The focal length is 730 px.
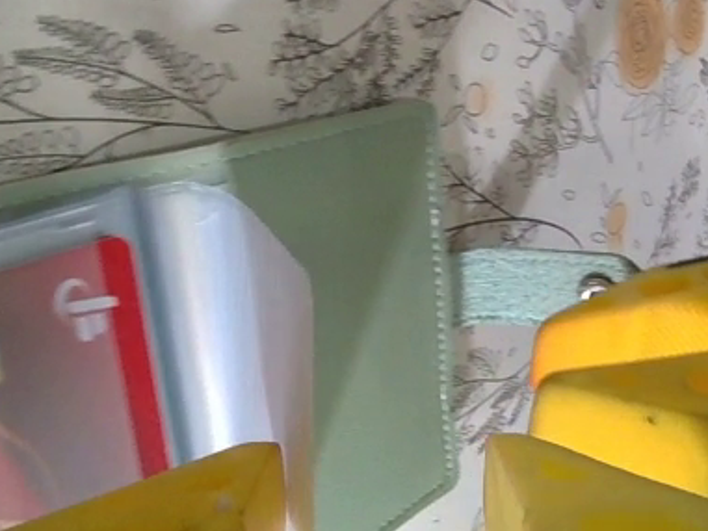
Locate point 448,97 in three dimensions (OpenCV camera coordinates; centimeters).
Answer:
(2.4, -4.3, 18.1)

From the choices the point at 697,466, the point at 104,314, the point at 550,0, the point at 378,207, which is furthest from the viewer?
the point at 550,0

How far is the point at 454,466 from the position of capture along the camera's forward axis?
19.7 cm

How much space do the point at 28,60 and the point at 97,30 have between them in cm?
1.2

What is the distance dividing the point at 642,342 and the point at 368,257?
0.196 feet

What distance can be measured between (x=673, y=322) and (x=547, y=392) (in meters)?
0.038

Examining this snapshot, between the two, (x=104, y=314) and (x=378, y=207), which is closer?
(x=104, y=314)

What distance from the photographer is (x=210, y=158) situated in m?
0.137

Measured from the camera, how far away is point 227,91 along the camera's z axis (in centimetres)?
13.6

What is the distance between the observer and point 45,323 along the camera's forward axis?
0.370 ft

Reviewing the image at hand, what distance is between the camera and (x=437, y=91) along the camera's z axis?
0.177m

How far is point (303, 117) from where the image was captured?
0.150 m

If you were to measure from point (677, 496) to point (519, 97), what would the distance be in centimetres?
14.7

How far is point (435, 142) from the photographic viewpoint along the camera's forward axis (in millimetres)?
180

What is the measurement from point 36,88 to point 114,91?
1.3 centimetres

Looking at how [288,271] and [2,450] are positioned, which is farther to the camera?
[288,271]

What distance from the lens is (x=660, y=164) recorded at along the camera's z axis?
272 millimetres

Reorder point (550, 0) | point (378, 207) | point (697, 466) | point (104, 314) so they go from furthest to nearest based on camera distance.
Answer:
point (550, 0), point (378, 207), point (104, 314), point (697, 466)

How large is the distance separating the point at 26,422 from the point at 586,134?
0.183 metres

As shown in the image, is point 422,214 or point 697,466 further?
point 422,214

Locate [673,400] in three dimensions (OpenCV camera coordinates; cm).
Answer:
(4.4, 1.8, 9.9)

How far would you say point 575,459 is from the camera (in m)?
0.083

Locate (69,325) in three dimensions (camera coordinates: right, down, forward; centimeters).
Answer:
(-4.4, 0.9, 11.5)
